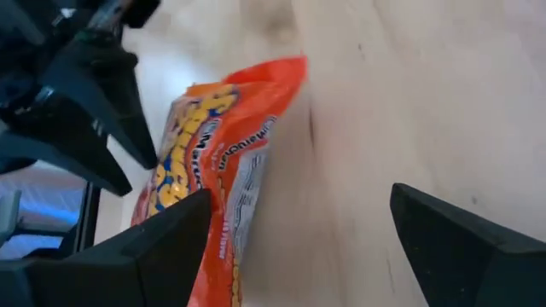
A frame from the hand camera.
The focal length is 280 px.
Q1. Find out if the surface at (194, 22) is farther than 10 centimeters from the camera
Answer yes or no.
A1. yes

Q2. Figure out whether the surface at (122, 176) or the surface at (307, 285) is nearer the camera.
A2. the surface at (307, 285)

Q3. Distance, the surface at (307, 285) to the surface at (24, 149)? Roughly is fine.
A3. 18 centimeters

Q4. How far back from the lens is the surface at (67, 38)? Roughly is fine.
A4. 15 centimeters

